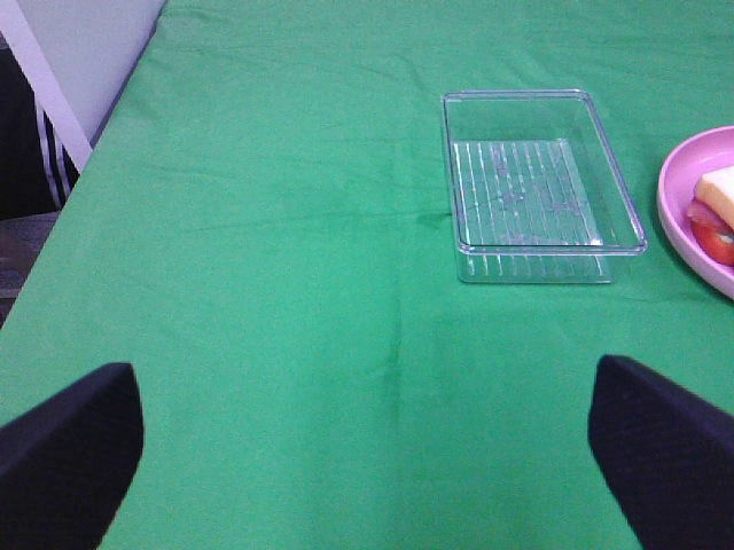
Does the TCP fall short of the white bread slice after 10 cm along its heading? True or false?
Answer: true
So is the white bread slice left of the fingers, or right of them?
Answer: Right, as far as I can tell.
